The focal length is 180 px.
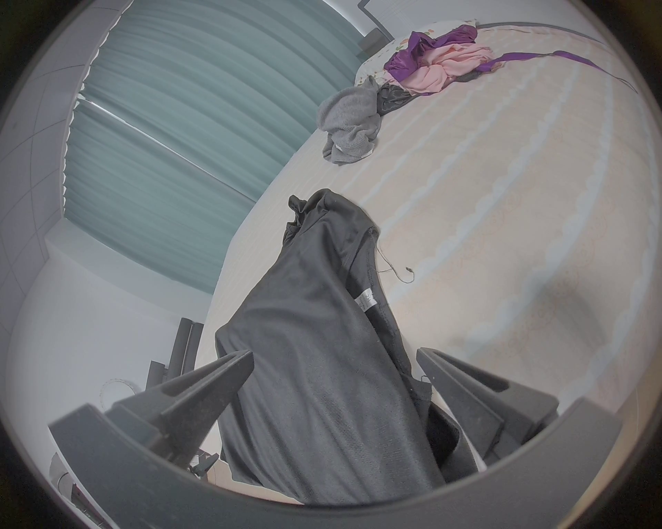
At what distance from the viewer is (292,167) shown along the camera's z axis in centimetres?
86.2

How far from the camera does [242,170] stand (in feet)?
4.41

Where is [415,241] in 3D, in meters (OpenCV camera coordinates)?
(0.087, -0.024, 0.171)

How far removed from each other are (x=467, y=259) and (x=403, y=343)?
0.288 ft

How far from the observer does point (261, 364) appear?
0.857ft

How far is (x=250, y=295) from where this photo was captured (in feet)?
1.39

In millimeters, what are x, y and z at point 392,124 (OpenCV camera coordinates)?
(135, -303, 311)

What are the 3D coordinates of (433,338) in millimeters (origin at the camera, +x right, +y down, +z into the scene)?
(80, 57, 122)

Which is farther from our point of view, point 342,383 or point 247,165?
point 247,165

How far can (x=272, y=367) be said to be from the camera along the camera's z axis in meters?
0.24

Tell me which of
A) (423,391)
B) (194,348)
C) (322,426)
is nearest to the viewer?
(423,391)

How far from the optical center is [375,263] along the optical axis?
0.20 m

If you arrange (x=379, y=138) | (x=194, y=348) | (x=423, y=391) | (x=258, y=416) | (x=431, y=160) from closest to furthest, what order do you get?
1. (x=423, y=391)
2. (x=431, y=160)
3. (x=258, y=416)
4. (x=379, y=138)
5. (x=194, y=348)

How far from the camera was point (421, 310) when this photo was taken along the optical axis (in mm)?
139

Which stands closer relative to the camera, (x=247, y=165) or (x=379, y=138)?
(x=379, y=138)

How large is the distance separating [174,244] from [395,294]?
93.29 inches

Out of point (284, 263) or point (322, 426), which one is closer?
point (322, 426)

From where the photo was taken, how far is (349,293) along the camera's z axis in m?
0.20

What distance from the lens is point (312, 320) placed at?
22.1 centimetres

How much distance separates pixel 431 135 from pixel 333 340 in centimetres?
31.9

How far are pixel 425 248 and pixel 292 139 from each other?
1549mm

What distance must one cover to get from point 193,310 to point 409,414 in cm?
270.9

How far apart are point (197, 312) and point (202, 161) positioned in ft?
6.09
